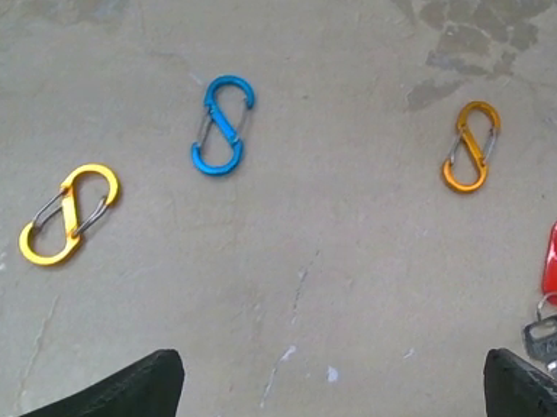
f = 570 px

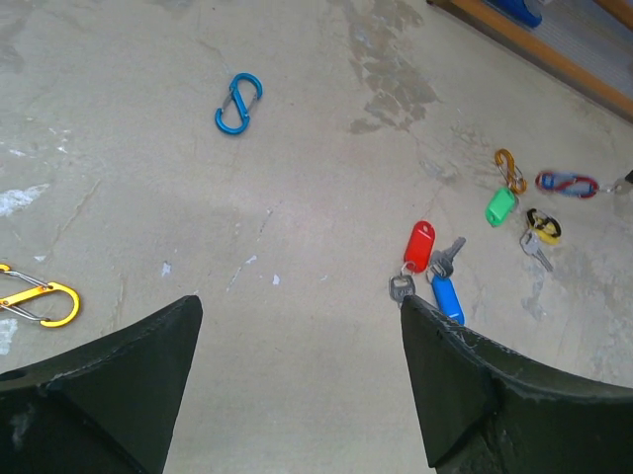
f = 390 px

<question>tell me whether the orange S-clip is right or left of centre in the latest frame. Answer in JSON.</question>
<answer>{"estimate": "left"}</answer>
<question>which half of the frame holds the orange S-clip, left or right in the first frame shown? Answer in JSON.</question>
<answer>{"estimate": "right"}</answer>
